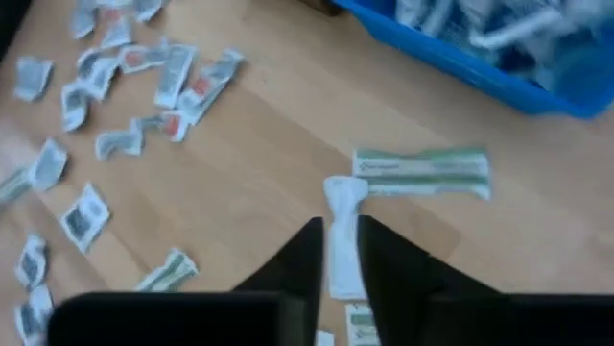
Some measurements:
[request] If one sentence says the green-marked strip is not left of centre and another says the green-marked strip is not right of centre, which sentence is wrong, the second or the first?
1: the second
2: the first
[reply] 1
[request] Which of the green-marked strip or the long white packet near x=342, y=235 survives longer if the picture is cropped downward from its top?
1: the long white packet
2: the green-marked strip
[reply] 1
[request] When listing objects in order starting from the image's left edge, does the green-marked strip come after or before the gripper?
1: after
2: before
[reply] 1
